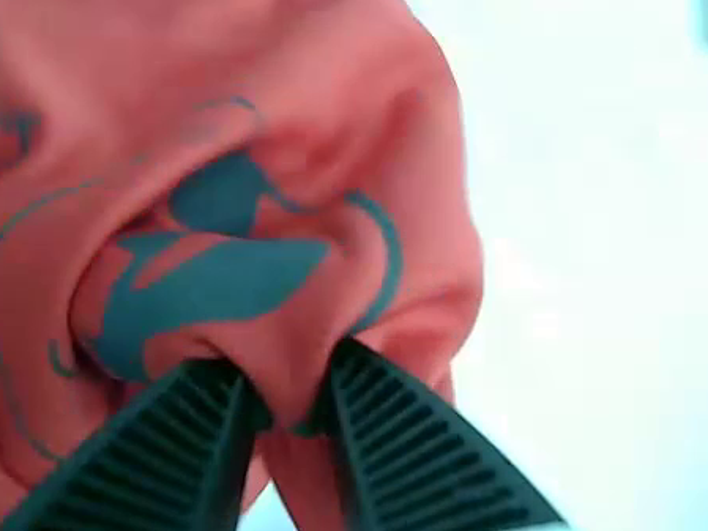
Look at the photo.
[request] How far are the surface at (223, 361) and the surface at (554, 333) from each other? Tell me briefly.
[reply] About 6.0 in apart.
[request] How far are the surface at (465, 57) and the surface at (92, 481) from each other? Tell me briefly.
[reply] About 7.1 in apart.
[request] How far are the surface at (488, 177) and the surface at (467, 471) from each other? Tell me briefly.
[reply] About 6.1 in apart.
